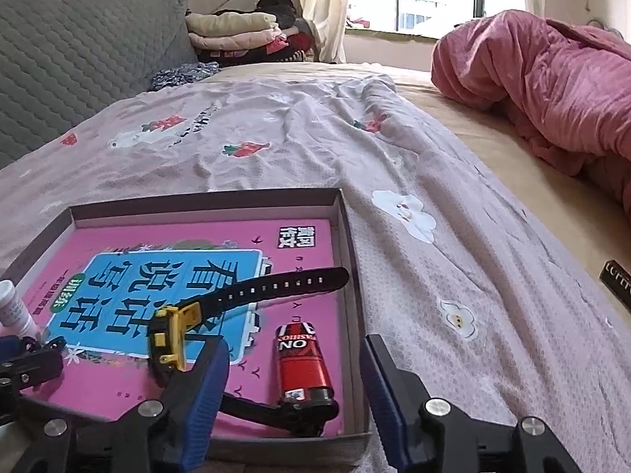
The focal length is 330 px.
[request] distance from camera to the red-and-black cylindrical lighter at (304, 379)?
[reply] 14.3 cm
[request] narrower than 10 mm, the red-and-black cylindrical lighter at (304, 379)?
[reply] no
